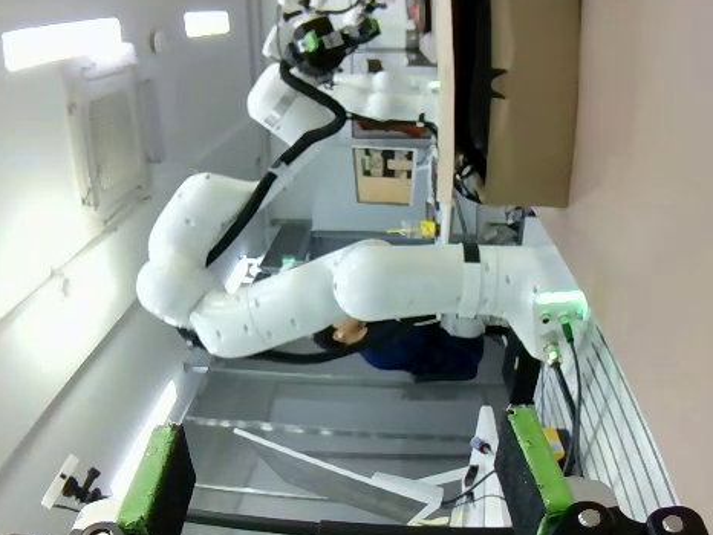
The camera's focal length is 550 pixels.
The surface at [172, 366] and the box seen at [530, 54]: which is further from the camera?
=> My answer is the surface at [172, 366].
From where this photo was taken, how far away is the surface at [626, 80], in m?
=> It's 0.371 m away.
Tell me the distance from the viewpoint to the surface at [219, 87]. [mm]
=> 4721 mm from the camera.
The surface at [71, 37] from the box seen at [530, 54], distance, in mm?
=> approx 2717 mm
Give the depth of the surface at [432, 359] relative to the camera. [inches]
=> Maybe 120.3 in.
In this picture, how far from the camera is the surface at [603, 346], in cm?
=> Roughly 73.8 cm from the viewpoint.
